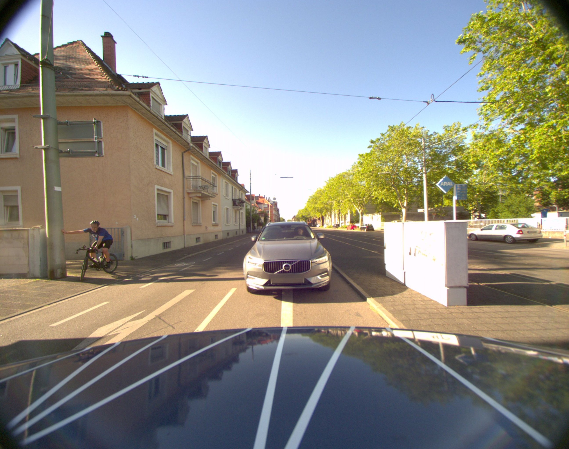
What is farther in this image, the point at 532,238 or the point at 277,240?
the point at 532,238

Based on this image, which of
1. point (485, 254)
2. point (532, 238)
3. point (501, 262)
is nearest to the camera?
point (501, 262)

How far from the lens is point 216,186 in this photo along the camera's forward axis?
17.6 m

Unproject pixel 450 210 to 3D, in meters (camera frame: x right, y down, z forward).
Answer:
(36.20, -3.63, 43.93)

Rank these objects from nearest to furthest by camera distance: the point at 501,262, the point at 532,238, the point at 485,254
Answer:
the point at 501,262 → the point at 485,254 → the point at 532,238

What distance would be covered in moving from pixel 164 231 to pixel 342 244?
1146 cm

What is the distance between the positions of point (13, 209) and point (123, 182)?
600cm

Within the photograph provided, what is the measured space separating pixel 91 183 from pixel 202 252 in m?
6.11

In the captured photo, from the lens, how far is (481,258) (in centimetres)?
795

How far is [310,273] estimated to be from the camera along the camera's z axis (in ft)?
12.3

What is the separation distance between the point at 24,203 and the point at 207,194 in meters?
8.96

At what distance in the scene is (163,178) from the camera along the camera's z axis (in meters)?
11.8

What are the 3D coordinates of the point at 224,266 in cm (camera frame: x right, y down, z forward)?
(-256, 169, 841)

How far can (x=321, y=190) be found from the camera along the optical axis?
7496cm

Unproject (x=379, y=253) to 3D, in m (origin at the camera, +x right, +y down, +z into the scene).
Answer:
(4.70, 1.32, 9.95)

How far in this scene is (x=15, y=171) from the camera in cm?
919

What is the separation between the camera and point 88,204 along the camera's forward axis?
9232mm

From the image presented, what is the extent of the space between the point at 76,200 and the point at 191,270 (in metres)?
6.78

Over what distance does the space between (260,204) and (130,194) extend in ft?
230

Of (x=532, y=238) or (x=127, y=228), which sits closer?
(x=127, y=228)

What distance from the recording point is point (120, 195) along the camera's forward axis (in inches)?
362

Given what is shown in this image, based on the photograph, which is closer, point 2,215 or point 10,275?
point 10,275

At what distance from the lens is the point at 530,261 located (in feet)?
24.0
